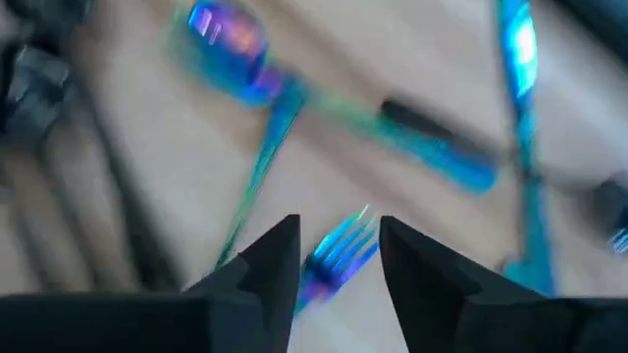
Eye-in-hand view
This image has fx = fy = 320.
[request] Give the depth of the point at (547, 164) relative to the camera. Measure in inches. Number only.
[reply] 8.2
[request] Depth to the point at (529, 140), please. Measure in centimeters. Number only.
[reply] 21.0
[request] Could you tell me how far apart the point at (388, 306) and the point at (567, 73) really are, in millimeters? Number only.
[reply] 212
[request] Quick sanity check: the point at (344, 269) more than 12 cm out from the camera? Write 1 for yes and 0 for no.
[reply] 1
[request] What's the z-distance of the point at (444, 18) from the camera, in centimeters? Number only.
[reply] 21.8
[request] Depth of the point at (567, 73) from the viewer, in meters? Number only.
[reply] 0.229
